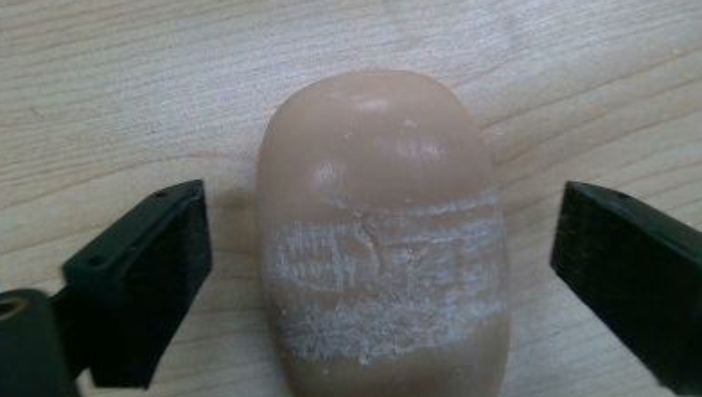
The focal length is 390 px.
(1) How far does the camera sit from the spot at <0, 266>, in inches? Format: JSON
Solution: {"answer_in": 4.2}
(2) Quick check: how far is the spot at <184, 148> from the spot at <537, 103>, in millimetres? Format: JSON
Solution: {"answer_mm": 97}
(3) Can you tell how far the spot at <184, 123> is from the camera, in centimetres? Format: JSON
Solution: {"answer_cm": 10.4}
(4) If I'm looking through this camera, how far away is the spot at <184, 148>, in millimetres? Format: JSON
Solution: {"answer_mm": 105}
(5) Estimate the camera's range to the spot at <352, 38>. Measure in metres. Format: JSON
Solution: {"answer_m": 0.103}
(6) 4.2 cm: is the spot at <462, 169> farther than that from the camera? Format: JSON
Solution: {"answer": true}
